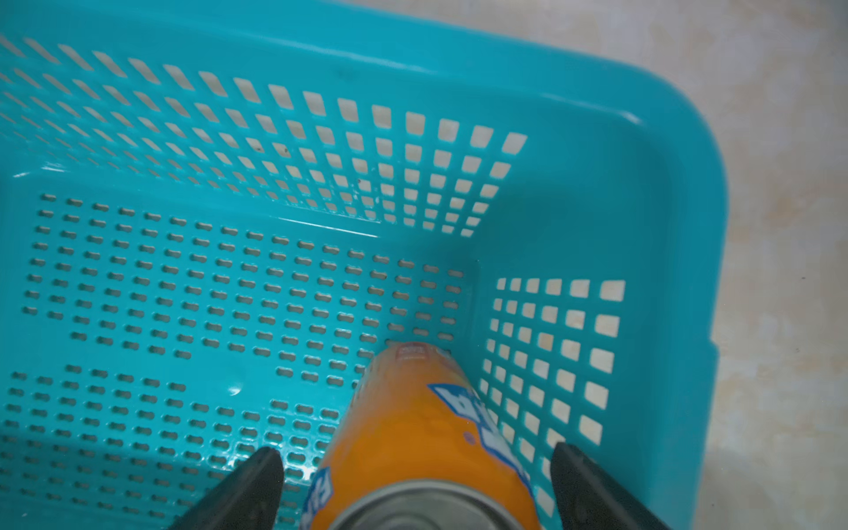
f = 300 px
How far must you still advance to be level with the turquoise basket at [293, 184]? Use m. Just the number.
0.096

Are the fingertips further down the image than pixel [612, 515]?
no

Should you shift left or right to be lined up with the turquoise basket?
left

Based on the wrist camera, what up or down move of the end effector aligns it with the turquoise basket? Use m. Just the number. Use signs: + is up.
0.061

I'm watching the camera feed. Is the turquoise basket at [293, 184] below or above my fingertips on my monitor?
above

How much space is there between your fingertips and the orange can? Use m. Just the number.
0.027

